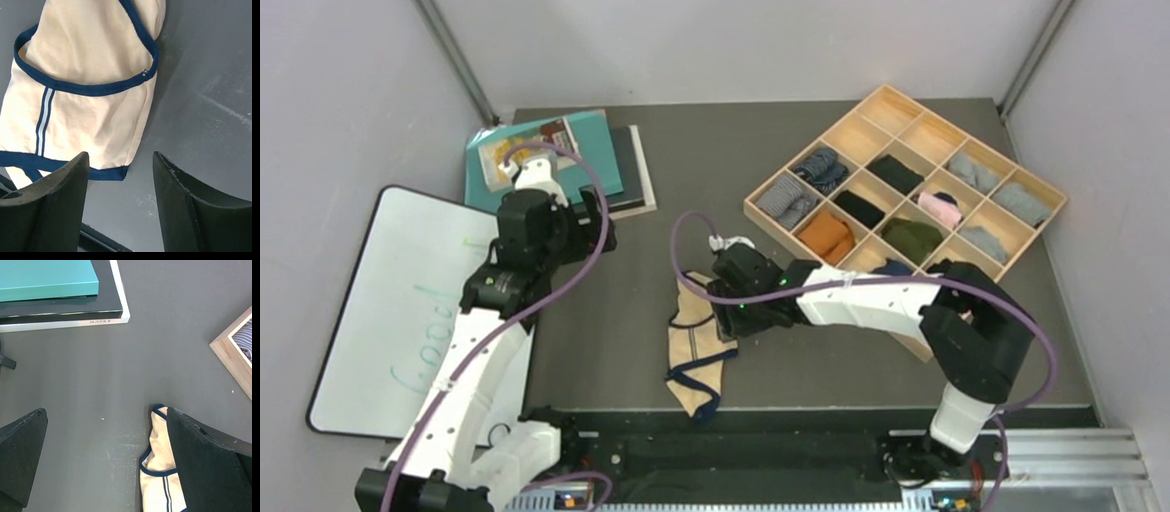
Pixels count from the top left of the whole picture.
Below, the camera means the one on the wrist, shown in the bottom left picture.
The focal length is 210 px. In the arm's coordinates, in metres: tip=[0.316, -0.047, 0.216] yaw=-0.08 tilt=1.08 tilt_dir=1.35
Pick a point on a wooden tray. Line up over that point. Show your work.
Wooden tray: at (235, 360)
Going straight down, the gripper lands at: (78, 420)
Error right in the image ≈ 0.295 m
Error up in the image ≈ 0.113 m
Image right, in the arm's axes = (cos(yaw), sin(yaw)) = (cos(-0.08), sin(-0.08)) = (0.997, -0.080)
Image up, in the arm's axes = (-sin(yaw), cos(yaw)) = (0.080, 0.997)
Move = error right × image right + error up × image up = 0.295 × (0.997, -0.080) + 0.113 × (0.080, 0.997) = (0.303, 0.089) m
Target = tip + move = (0.316, -0.047) + (0.303, 0.089) = (0.619, 0.042) m
Length of the move = √(0.303² + 0.089²) = 0.316 m
Lined up before the move (within 0.02 m)? 0.316 ≥ 0.02, so no
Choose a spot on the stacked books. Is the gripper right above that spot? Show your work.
Stacked books: at (39, 291)
Going straight down, the gripper lands at: (78, 420)
Error right in the image ≈ -0.069 m
Error up in the image ≈ 0.188 m
Image right, in the arm's axes = (cos(yaw), sin(yaw)) = (cos(-0.08), sin(-0.08)) = (0.997, -0.080)
Image up, in the arm's axes = (-sin(yaw), cos(yaw)) = (0.080, 0.997)
Move = error right × image right + error up × image up = -0.069 × (0.997, -0.080) + 0.188 × (0.080, 0.997) = (-0.054, 0.193) m
Target = tip + move = (0.316, -0.047) + (-0.054, 0.193) = (0.262, 0.146) m
Length of the move = √((-0.054)² + 0.193²) = 0.200 m
Lined up (within 0.02 m)? 0.200 ≥ 0.02, so no
